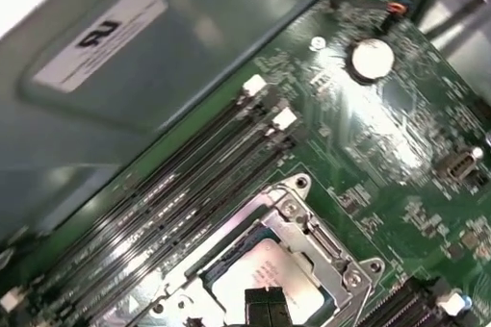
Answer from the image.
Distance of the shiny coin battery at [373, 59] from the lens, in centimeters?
That's 18.5 centimeters.
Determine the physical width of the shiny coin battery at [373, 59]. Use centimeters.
Looks like 2.3 centimeters.
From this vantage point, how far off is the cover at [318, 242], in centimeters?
Roughly 18.3 centimeters from the viewpoint.
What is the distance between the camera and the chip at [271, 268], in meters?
0.181 meters from the camera.
